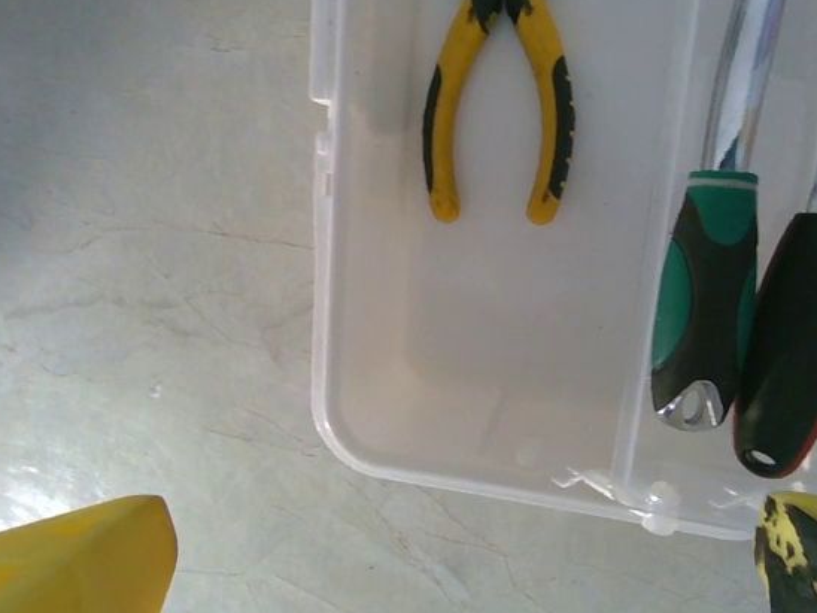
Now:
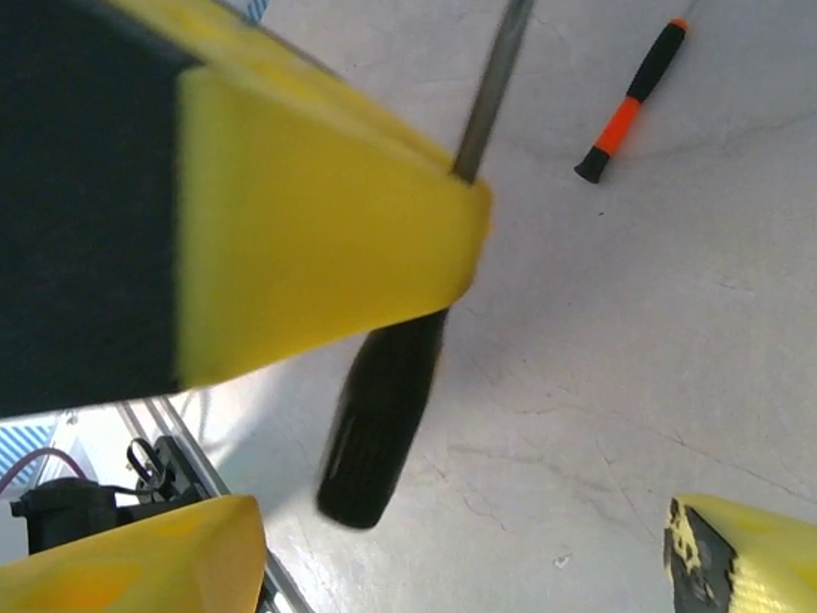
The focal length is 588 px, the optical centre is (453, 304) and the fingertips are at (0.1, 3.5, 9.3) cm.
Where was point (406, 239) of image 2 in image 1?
out of view
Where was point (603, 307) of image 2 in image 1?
[110, 107]
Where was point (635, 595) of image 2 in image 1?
[227, 395]
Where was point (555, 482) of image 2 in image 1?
[123, 314]
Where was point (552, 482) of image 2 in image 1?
[120, 315]
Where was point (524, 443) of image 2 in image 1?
[80, 284]
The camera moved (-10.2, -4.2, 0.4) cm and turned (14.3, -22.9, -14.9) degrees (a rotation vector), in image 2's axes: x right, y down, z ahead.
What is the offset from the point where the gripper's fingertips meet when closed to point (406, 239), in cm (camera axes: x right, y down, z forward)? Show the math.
In image 1: out of view, so can't triangulate
Estimated depth: about 7.4 cm
Right of the camera = (x - centre x) * depth / focal length = (406 - 453) * 7.4 / 588 = -0.6 cm
Down from the camera = (y - centre y) * depth / focal length = (239 - 304) * 7.4 / 588 = -0.8 cm
Offset = (right, down, depth) - fingertips = (-0.6, -0.8, 7.4) - (0.1, 3.5, 9.3) = (-0.7, -4.3, -1.9) cm
If I closed now, would that point be between the fingertips? no
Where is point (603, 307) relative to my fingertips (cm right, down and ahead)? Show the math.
In image 1: (110, 107)
Lens distortion: small
Without the rotation = (110, 107) rotated by (-14.3, 22.9, 14.9) degrees = (418, 234)
Parallax in x = 418 - 603 = -185 px
Pixels from centre = 418 - 453 = -35 px
Depth = (focal length * move right - pixels from centre * move ahead) / parallax = (588 * (-10.2) - (-35) * 0.4) / (-185) = (-5997.6 - (-14)) / (-185) = -5983.6 / (-185) = 32.3 cm
Right of the camera = (x - centre x) * depth / focal length = (603 - 453) * 32.3 / 588 = 8.2 cm
Down from the camera = (y - centre y) * depth / focal length = (307 - 304) * 32.3 / 588 = 0.2 cm
Offset = (right, down, depth) - fingertips = (8.2, 0.2, 32.3) - (0.1, 3.5, 9.3) = (8.1, -3.3, 23.0) cm
If I closed now, would that point be between the fingertips? no
